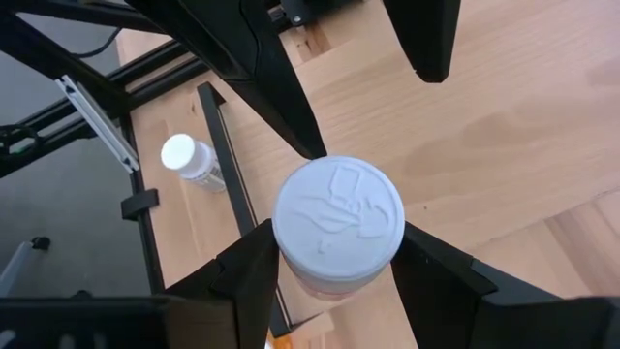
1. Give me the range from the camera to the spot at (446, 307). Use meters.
Around 0.069 meters.
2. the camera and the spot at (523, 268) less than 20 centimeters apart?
No.
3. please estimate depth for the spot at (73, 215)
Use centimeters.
Roughly 151.3 centimeters from the viewpoint.
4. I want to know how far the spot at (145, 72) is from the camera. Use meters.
About 0.513 meters from the camera.
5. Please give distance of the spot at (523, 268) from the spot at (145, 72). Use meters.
About 0.590 meters, straight-line.
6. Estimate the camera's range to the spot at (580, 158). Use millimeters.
Close to 209 millimeters.
